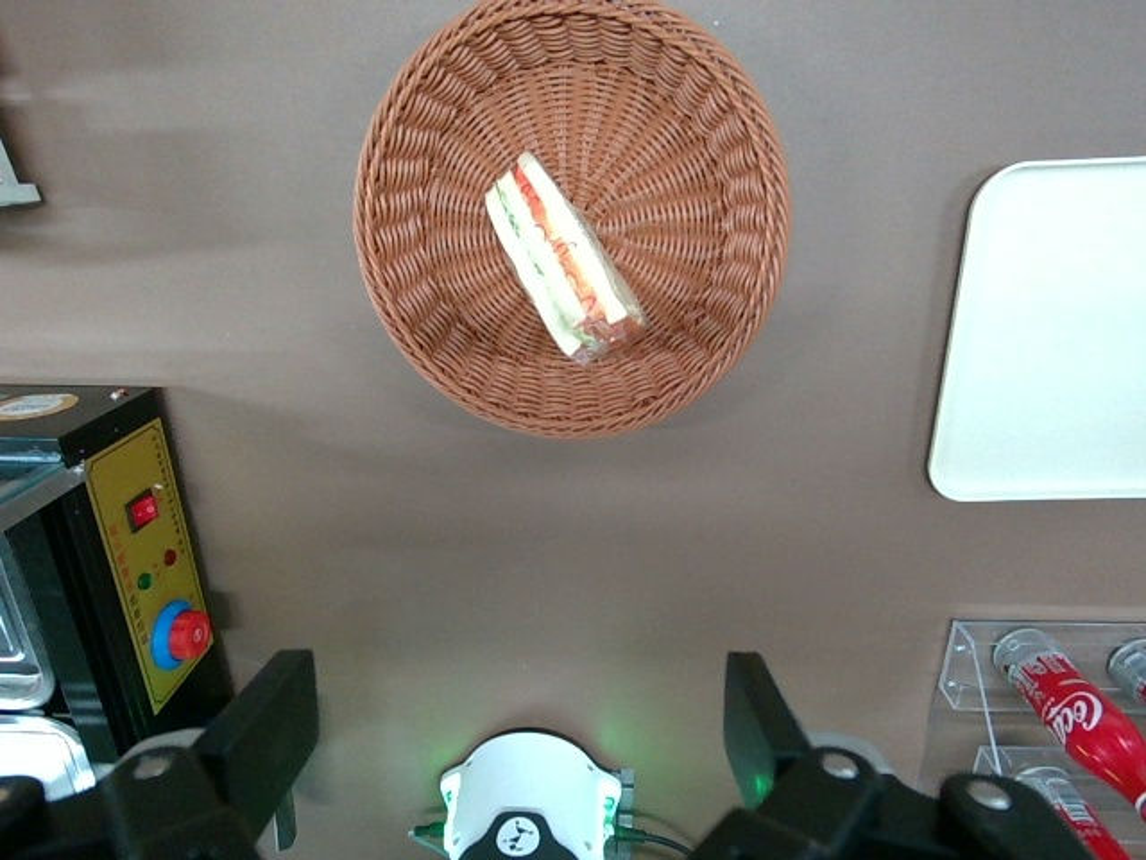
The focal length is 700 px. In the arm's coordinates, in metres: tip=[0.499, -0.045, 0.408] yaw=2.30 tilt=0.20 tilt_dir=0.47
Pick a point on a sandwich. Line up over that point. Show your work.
Sandwich: at (564, 269)
Going straight down, the gripper lands at: (578, 365)
Error right in the picture ≈ -0.009 m
Error up in the picture ≈ 0.055 m
Picture right, in the arm's axes = (cos(yaw), sin(yaw)) = (cos(2.30), sin(2.30)) = (-0.666, 0.746)
Picture up, in the arm's axes = (-sin(yaw), cos(yaw)) = (-0.746, -0.666)
Move = error right · picture right + error up · picture up = -0.009 · (-0.666, 0.746) + 0.055 · (-0.746, -0.666) = (-0.035, -0.043) m
New position = tip + move = (0.499, -0.045) + (-0.035, -0.043) = (0.464, -0.088) m
Distance to move = √((-0.035)² + (-0.043)²) = 0.055 m
Lined up before moving (within 0.02 m)? 0.055 ≥ 0.02, so no
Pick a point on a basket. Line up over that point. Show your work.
Basket: at (432, 343)
Going straight down, the gripper lands at: (578, 365)
Error right in the picture ≈ -0.112 m
Error up in the picture ≈ -0.006 m (measured in the arm's xy plane; from this camera angle, the point appears above the landing spot)
Picture right, in the arm's axes = (cos(yaw), sin(yaw)) = (cos(2.30), sin(2.30)) = (-0.666, 0.746)
Picture up, in the arm's axes = (-sin(yaw), cos(yaw)) = (-0.746, -0.666)
Move = error right · picture right + error up · picture up = -0.112 · (-0.666, 0.746) + (-0.006) · (-0.746, -0.666) = (0.079, -0.080) m
New position = tip + move = (0.499, -0.045) + (0.079, -0.080) = (0.578, -0.125) m
Distance to move = √(0.079² + (-0.080)²) = 0.112 m
Lined up before moving (within 0.02 m)? 0.112 ≥ 0.02, so no
